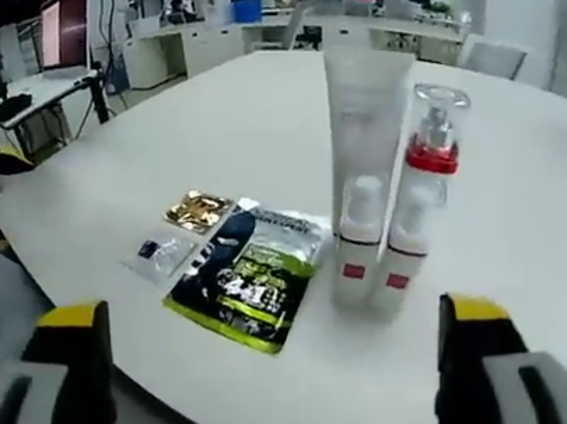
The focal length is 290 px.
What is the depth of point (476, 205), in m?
0.303
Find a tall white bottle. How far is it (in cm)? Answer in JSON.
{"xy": [364, 214], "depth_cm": 16.9}
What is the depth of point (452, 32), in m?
2.198
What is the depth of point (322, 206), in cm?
33.3
